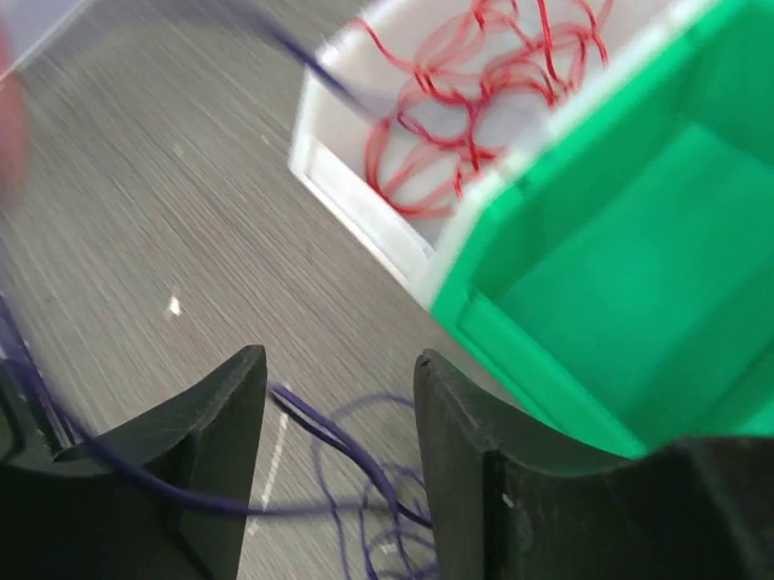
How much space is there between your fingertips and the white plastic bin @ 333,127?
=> Approximately 17.4 centimeters.
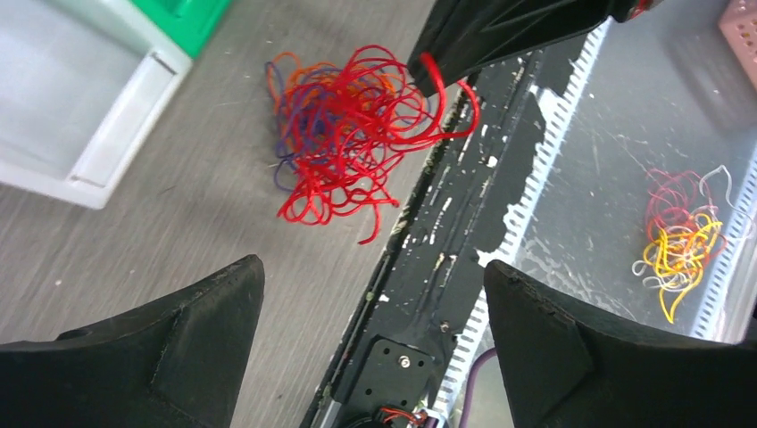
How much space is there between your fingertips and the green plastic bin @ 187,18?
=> Approximately 21.9 centimeters.
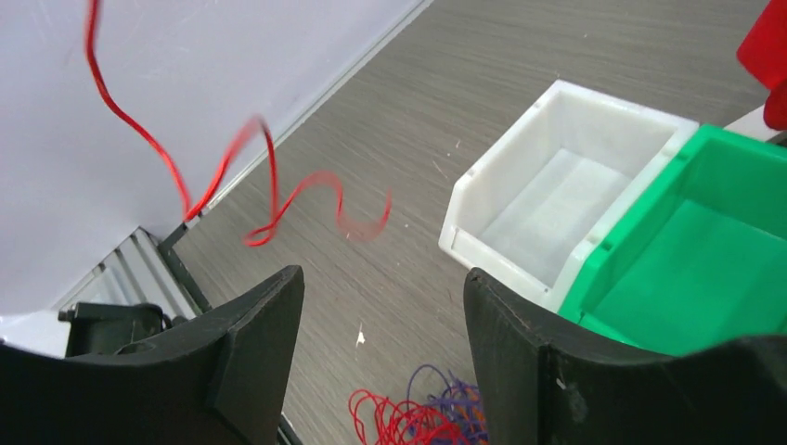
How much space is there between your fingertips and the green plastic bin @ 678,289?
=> Approximately 27.8 centimeters.
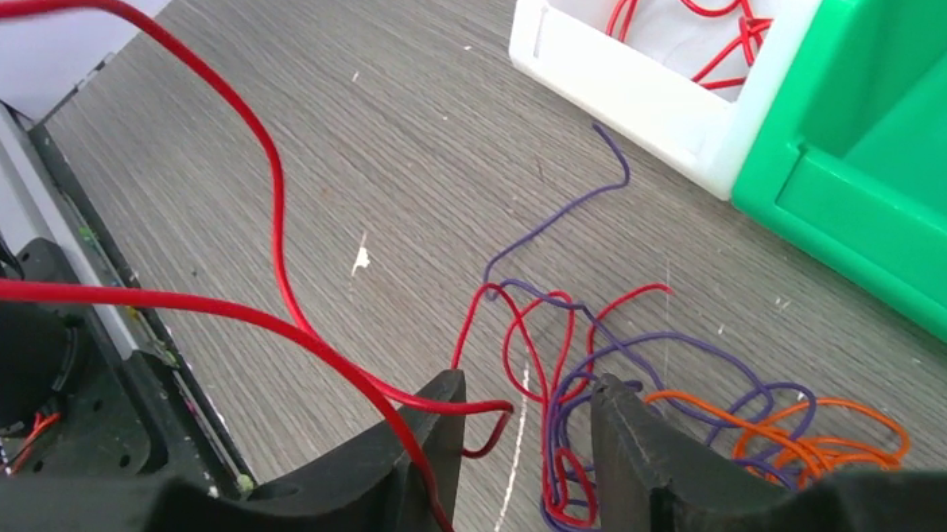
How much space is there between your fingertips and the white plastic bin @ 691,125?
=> Approximately 11.2 centimeters.
